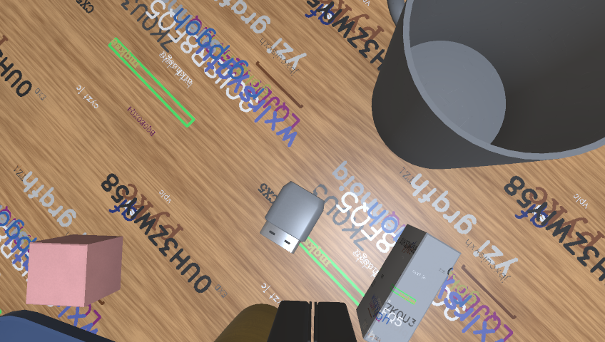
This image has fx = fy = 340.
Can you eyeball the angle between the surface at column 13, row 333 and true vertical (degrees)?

Roughly 90°.

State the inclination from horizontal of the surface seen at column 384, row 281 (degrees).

Roughly 90°.

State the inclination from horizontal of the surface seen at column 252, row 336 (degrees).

Roughly 89°.

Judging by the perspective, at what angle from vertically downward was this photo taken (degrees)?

Roughly 5°.

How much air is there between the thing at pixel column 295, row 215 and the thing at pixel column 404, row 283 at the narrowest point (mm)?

Roughly 53 mm.

